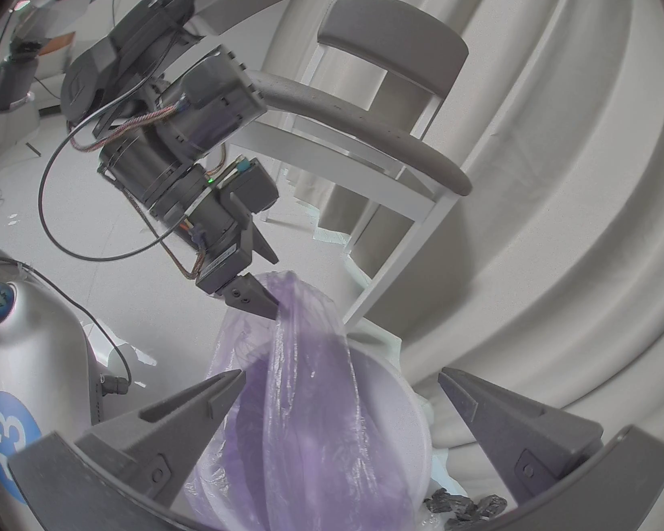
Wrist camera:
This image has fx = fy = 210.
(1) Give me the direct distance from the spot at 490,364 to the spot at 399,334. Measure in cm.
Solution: About 26.4 centimetres apart.
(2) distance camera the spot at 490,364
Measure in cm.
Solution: About 31.3 centimetres from the camera.
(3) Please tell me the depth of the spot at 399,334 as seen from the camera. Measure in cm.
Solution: Its depth is about 55.0 centimetres.
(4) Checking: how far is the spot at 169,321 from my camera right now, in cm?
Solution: Close to 37.3 centimetres.
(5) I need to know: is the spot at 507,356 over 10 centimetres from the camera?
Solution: yep
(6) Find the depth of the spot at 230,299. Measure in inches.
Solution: It's roughly 6.0 inches from the lens.
